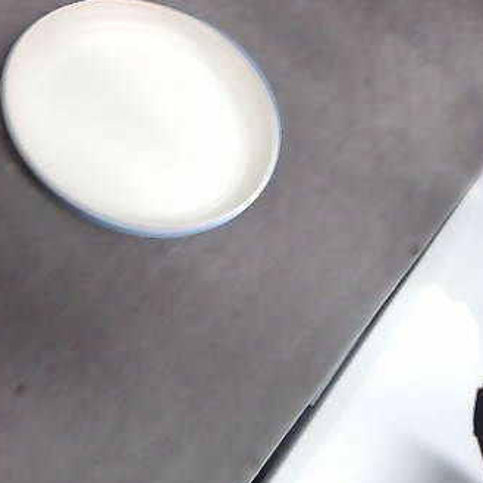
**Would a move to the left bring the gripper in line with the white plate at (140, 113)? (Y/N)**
Y.

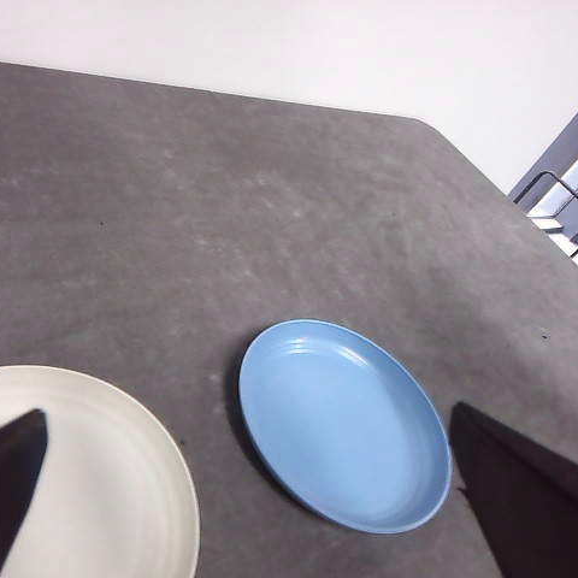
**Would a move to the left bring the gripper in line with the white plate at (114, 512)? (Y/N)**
Y.

